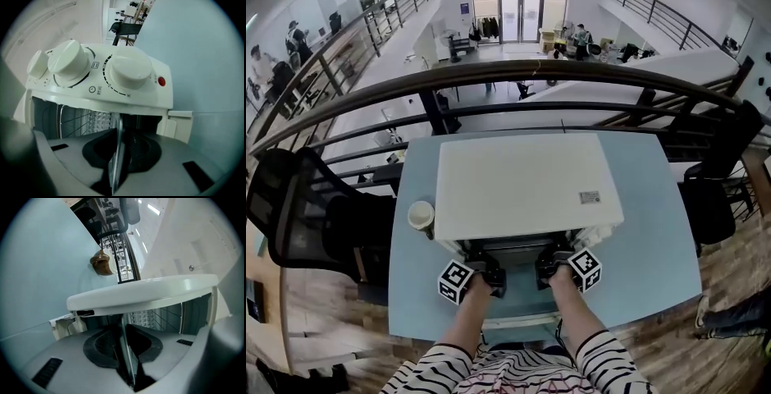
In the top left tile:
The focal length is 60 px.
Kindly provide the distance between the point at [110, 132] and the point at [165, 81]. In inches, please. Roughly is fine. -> 4 in
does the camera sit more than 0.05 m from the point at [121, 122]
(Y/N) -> Y
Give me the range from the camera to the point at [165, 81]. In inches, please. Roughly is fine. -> 3 in
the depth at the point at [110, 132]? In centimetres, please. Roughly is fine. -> 8 cm
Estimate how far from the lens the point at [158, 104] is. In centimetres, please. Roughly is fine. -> 6 cm
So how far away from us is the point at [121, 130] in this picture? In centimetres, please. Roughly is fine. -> 9 cm
